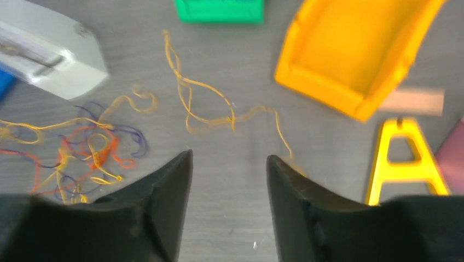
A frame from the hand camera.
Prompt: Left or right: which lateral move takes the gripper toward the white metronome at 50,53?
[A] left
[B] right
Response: A

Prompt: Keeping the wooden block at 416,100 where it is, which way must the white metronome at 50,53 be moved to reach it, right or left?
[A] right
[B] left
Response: A

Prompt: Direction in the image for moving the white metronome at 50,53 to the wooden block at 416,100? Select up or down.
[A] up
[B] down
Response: B

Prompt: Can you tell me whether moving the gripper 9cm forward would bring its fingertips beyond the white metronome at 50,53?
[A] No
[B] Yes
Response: A

